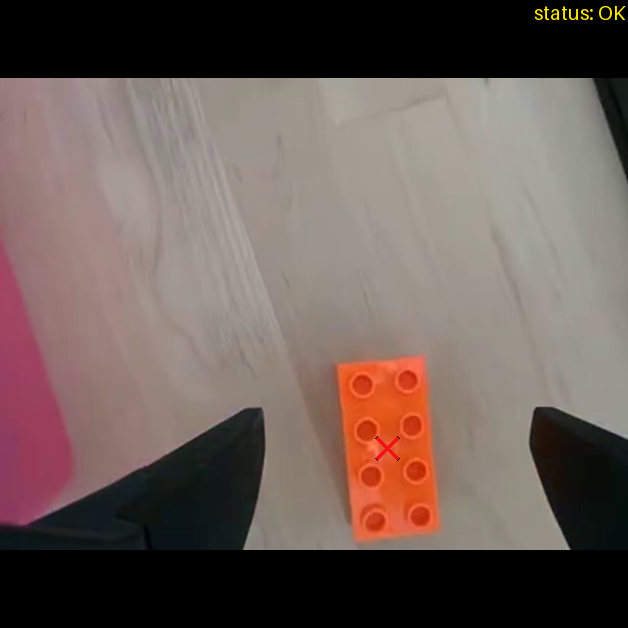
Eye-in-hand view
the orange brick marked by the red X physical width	3cm
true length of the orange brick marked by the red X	6cm
